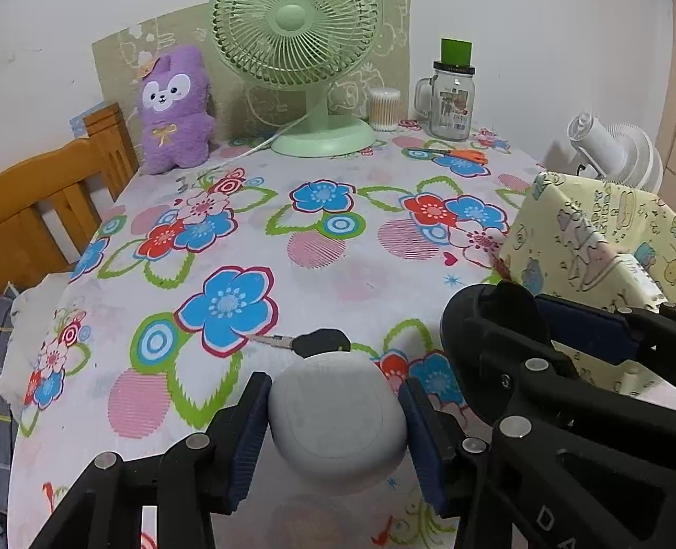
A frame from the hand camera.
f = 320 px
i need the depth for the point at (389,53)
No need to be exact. It's about 51 centimeters away.
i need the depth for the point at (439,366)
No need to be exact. It's about 20 centimeters away.
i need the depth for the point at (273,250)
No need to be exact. It's about 29 centimeters away.
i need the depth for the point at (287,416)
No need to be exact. It's about 9 centimeters away.
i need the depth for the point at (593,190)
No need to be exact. It's about 20 centimeters away.
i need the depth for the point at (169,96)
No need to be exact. It's about 40 centimeters away.
